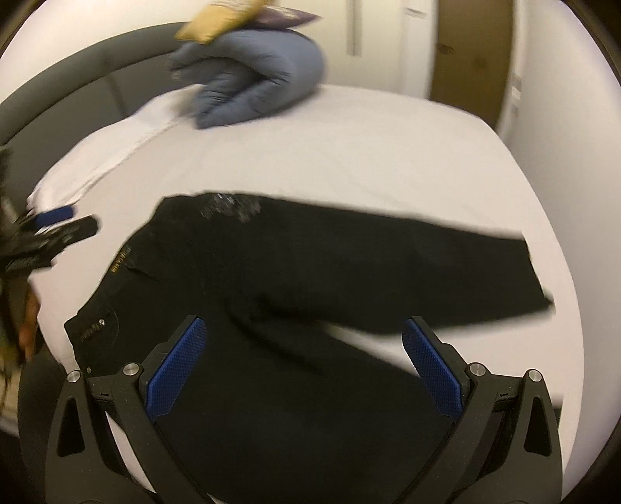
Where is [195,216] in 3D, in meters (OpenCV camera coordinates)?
(-0.207, -0.076, 0.412)

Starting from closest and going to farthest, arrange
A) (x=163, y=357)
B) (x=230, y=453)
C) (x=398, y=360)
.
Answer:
(x=163, y=357) → (x=230, y=453) → (x=398, y=360)

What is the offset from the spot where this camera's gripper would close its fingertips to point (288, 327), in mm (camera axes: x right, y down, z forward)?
(-23, 54, 166)

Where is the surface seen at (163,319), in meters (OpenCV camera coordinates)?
(-0.208, 0.093, 0.299)

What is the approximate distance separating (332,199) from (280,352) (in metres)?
0.321

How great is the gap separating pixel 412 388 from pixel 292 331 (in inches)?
6.62

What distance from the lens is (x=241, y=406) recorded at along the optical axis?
0.228 m

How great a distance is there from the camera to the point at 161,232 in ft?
1.279

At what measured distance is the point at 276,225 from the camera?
40.4 cm

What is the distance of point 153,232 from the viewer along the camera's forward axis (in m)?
0.390

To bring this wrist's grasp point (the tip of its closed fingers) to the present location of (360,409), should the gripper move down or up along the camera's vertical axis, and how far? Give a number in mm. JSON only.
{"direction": "down", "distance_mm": 135}

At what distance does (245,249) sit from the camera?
1.228ft

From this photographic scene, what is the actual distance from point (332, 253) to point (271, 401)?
0.764ft

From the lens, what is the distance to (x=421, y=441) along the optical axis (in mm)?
185

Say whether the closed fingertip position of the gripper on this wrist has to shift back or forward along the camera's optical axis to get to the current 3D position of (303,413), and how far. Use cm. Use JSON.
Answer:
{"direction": "forward", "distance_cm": 9.3}

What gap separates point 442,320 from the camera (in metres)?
0.291

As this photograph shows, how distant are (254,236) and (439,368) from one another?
0.349m

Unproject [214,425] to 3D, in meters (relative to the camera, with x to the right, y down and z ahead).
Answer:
(-0.104, 0.194, 0.209)

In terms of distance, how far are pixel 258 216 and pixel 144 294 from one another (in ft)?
0.794

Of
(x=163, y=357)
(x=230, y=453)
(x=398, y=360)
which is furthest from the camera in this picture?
(x=398, y=360)

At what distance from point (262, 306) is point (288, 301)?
3.6cm

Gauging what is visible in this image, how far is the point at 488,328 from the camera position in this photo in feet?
0.902

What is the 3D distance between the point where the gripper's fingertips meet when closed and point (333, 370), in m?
0.164

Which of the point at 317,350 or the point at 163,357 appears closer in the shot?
the point at 163,357

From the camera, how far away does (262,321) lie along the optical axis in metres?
0.302

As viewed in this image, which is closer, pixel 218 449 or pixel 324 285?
pixel 218 449

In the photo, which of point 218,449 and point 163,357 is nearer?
point 163,357
